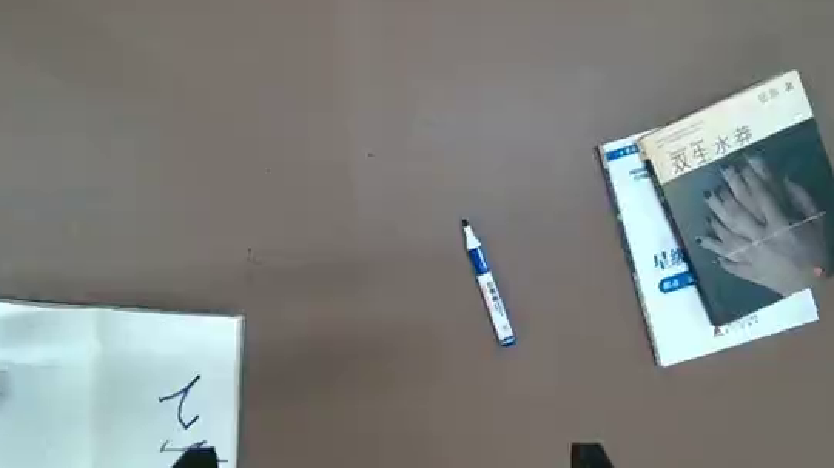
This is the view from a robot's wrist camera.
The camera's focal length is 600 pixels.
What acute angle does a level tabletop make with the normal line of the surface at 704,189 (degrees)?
86
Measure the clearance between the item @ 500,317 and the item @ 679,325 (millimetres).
131
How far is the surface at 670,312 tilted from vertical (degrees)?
89
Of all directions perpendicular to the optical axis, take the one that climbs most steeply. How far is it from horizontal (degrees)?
3
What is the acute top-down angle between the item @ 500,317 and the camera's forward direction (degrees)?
17
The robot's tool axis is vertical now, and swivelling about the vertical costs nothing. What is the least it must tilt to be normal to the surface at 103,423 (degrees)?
1
